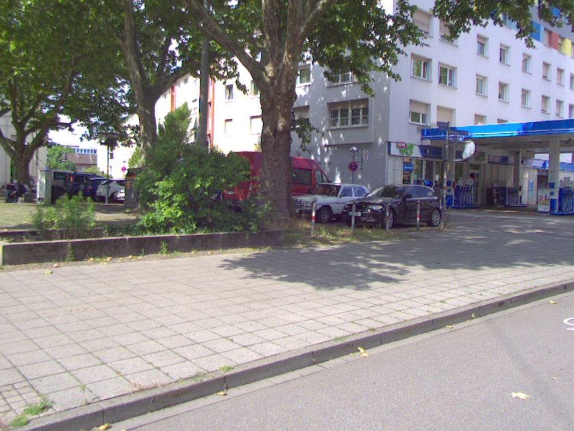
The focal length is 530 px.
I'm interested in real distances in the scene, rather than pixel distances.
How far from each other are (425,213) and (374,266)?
957 centimetres

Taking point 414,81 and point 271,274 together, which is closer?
point 271,274

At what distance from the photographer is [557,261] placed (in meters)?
11.2

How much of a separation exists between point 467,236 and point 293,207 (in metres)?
4.91

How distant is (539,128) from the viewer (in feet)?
95.8

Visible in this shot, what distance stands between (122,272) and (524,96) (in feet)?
143

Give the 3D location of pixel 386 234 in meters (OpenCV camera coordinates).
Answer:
(2.64, 0.48, 14.47)

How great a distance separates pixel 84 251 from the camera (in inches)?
333

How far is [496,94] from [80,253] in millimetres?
38866

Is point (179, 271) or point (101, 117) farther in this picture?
point (101, 117)

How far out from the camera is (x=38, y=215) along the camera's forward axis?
29.5 ft

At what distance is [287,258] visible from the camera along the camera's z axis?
9716mm

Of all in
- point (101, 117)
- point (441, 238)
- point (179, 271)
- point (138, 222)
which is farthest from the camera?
point (101, 117)

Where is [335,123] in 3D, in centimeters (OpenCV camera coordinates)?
(318, -577, 3494)

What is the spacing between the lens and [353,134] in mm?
33610

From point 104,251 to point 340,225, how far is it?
387 inches

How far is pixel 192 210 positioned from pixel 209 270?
10.7 feet

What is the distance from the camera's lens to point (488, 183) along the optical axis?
40883 millimetres

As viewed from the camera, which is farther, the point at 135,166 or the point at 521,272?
the point at 135,166

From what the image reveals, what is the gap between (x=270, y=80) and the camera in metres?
14.8

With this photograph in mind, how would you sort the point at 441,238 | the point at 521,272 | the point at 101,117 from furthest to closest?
the point at 101,117
the point at 441,238
the point at 521,272

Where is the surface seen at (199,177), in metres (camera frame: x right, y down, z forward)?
(-1.70, -0.71, 10.25)

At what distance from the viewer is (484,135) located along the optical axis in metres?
32.7
